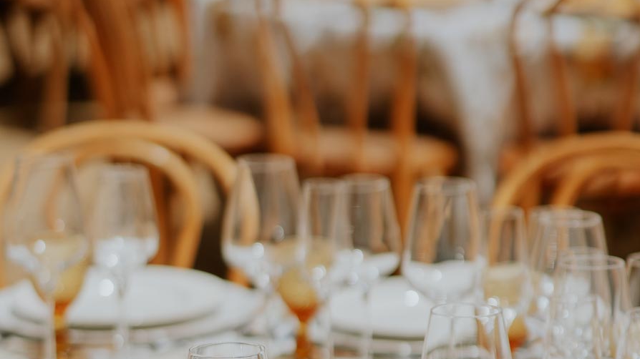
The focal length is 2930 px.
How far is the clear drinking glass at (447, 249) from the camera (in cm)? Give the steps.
Edges: (439, 177), (439, 303)
Actual span: about 14.6 cm
Apparent span = 303 - 177 = 126 px
Depth = focal length * actual span / apparent span = 2930 * 14.6 / 126 = 339.5 cm
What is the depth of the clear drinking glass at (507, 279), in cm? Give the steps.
Edges: (513, 207), (513, 352)
Actual span: about 16.8 cm
Apparent span = 352 - 207 = 145 px
Depth = focal length * actual span / apparent span = 2930 * 16.8 / 145 = 339.5 cm
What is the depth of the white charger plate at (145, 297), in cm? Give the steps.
Edges: (10, 304), (221, 293)
Actual span: about 27.1 cm
Apparent span = sqrt((221 - 10)^2 + (304 - 293)^2) = 211 px
Depth = focal length * actual span / apparent span = 2930 * 27.1 / 211 = 376.3 cm
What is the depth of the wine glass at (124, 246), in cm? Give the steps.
Edges: (102, 164), (125, 349)
Actual span: about 22.8 cm
Apparent span = sqrt((125 - 102)^2 + (349 - 164)^2) = 186 px
Depth = focal length * actual span / apparent span = 2930 * 22.8 / 186 = 359.2 cm
